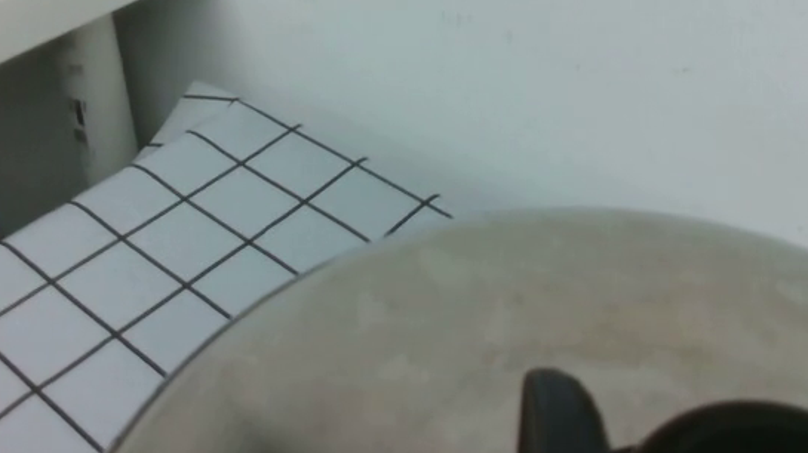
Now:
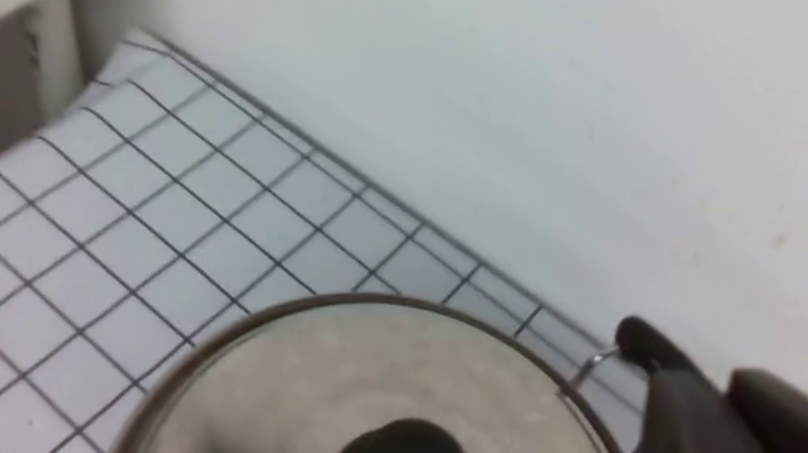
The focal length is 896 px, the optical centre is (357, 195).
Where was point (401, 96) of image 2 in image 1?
[552, 101]
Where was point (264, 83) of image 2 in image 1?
[360, 127]
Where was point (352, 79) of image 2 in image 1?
[478, 91]
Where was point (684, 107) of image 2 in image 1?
out of view
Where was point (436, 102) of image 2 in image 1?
[607, 97]
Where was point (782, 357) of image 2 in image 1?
out of view
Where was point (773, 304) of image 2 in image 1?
out of view
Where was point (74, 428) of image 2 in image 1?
out of view
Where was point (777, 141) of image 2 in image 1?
out of view
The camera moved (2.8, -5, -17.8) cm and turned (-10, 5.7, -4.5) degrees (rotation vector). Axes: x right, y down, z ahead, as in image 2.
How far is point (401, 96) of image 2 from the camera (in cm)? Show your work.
Match in image 1: (552, 101)
Lens distortion: small
Without the rotation = (552, 101) rotated by (10, -5.7, 4.5) degrees = (478, -46)
Parallax in y = -46 - 96 = -142 px
Pixels from centre = -46 - 195 = -241 px
Depth = (focal length * move down - pixels from centre * move ahead) / parallax = (896 * (-5) - (-241) * (-17.8)) / (-142) = (-4480 - 4289.8) / (-142) = -8769.8 / (-142) = 61.8 cm
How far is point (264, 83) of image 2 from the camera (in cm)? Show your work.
Match in image 1: (360, 127)
Lens distortion: small
Without the rotation = (360, 127) rotated by (10, -5.7, 4.5) degrees = (281, -38)
Parallax in y = -38 - 83 = -121 px
Pixels from centre = -38 - 195 = -233 px
Depth = (focal length * move down - pixels from centre * move ahead) / parallax = (896 * (-5) - (-233) * (-17.8)) / (-121) = (-4480 - 4147.4) / (-121) = -8627.4 / (-121) = 71.3 cm
